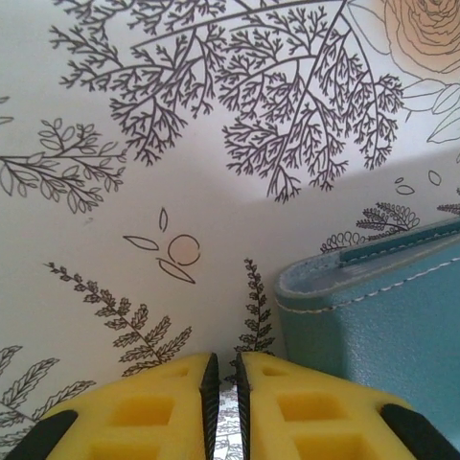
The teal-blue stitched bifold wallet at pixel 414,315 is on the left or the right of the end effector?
right

